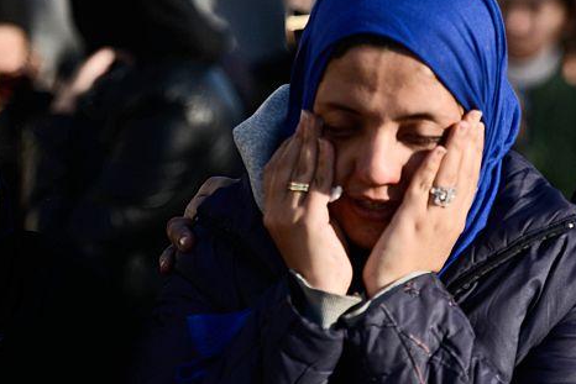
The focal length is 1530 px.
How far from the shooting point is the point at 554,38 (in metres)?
6.12

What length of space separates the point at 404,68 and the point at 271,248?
35 cm

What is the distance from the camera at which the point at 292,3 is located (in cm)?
836

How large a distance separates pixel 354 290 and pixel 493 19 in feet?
1.51

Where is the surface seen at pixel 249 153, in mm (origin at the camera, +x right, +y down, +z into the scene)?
(-61, -60, 2416)

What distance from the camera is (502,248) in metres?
2.27

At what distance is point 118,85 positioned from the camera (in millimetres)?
4176

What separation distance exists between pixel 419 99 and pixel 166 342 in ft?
1.80

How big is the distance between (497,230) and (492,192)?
3.0 inches

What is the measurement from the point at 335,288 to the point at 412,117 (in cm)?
27

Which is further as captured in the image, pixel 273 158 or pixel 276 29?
pixel 276 29

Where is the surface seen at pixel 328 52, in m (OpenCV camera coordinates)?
(0.06, -0.20, 2.26)

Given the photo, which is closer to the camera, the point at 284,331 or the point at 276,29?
the point at 284,331

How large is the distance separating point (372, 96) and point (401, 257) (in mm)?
237

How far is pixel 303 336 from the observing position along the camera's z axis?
6.93 ft

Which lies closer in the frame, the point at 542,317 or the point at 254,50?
the point at 542,317

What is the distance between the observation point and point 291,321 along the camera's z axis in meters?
2.12

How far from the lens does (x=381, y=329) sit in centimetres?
212

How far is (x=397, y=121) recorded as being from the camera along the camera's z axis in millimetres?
2228

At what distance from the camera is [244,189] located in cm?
245

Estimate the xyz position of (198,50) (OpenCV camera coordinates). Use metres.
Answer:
(-0.25, -0.40, 4.41)
